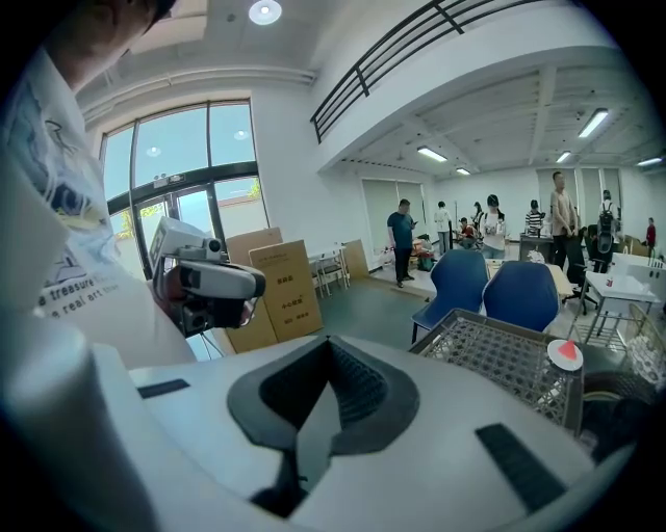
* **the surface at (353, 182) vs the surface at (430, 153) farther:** the surface at (353, 182)
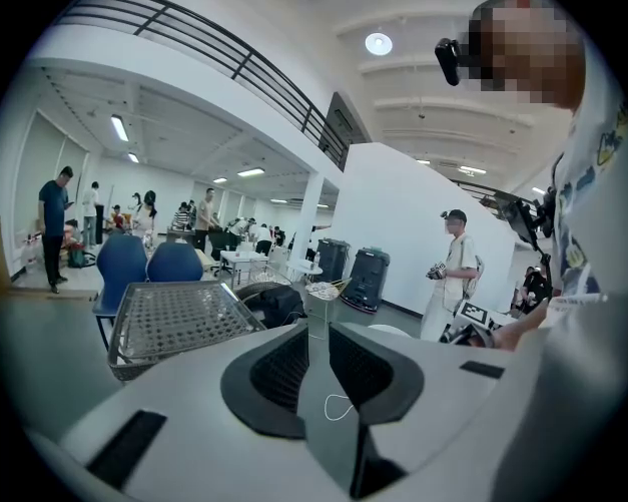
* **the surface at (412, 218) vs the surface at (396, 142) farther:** the surface at (396, 142)
